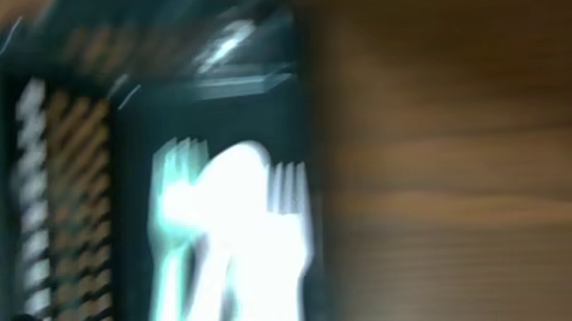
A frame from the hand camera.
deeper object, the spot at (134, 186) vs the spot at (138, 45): spot at (134, 186)
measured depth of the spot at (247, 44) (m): 0.216
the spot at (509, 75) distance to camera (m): 0.233
